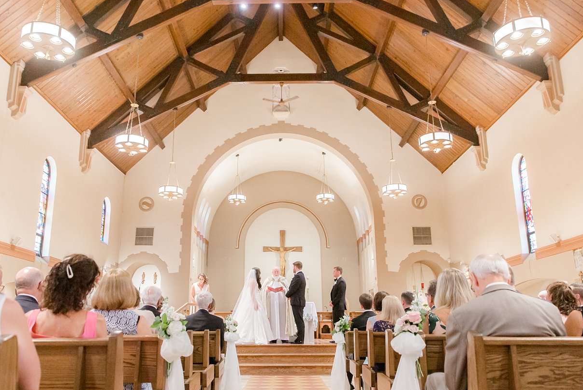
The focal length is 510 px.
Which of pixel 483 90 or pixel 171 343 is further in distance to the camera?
pixel 483 90

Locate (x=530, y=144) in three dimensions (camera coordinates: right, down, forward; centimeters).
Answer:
(427, -90, 922)

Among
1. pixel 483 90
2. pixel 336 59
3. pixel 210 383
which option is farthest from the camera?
pixel 336 59

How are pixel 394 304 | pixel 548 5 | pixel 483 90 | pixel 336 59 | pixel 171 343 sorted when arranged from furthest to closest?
pixel 336 59 > pixel 483 90 > pixel 548 5 > pixel 394 304 > pixel 171 343

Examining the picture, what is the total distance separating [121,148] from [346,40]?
5.51 m

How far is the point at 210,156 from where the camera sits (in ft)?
46.9

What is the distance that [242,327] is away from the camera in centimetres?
1102

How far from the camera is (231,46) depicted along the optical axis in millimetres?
13294

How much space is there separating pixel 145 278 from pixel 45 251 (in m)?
6.02

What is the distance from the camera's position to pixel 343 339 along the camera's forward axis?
6.98m

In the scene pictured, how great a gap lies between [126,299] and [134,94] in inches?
325

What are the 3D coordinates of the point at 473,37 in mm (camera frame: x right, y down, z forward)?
(3009, -2592, 8435)

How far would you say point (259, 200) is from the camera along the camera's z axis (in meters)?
18.4

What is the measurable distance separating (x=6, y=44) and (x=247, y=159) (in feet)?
30.5

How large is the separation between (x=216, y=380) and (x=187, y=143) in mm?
8792

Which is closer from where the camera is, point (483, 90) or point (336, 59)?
point (483, 90)

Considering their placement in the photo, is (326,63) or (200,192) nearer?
(326,63)

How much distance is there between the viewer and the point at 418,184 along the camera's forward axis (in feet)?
47.0

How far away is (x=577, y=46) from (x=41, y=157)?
9196mm

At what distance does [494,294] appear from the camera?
8.65 ft

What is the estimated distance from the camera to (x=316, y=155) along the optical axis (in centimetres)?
1614

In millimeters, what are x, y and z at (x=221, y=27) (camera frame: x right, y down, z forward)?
(-1668, -3997, 11975)

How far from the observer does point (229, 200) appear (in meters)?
15.3
